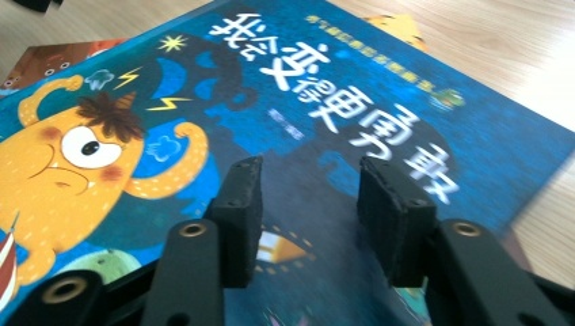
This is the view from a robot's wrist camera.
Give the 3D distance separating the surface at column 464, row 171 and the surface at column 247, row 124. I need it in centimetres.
About 9.6 centimetres

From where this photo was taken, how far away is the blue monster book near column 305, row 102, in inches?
About 5.8 inches

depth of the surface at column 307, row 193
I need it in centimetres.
About 11.9 centimetres

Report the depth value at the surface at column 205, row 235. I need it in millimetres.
About 65 millimetres

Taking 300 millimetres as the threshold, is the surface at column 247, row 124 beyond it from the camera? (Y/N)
N

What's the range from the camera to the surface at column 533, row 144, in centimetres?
About 12.5 centimetres

